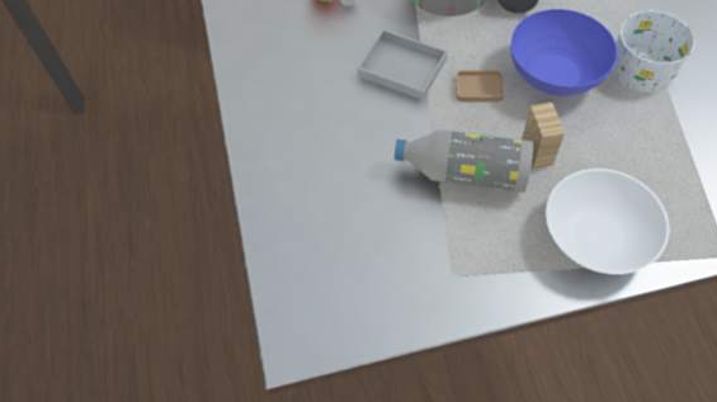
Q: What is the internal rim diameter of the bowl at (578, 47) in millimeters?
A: 150 millimetres.
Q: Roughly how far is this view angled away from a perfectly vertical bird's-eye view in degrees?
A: 31 degrees.
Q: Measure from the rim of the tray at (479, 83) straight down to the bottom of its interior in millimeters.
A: 8 millimetres.
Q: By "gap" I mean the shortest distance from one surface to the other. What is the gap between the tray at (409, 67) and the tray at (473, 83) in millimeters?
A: 27 millimetres.
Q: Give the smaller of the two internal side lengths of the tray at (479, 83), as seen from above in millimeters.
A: 47 millimetres.
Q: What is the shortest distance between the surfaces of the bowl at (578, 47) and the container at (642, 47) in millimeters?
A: 9 millimetres.
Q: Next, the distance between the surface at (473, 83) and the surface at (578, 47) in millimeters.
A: 172 millimetres.
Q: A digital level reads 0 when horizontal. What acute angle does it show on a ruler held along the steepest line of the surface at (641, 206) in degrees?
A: 54 degrees.
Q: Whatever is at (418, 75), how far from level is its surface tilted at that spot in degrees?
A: 0 degrees.
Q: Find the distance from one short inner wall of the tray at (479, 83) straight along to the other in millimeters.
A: 65 millimetres.
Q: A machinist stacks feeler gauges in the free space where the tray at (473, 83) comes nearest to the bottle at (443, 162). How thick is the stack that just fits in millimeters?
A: 94 millimetres.
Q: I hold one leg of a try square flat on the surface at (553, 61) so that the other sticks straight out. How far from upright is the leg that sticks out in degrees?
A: 1 degree.
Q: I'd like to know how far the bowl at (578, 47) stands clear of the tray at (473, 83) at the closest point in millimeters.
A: 25 millimetres.
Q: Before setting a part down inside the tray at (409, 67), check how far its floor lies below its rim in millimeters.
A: 16 millimetres.
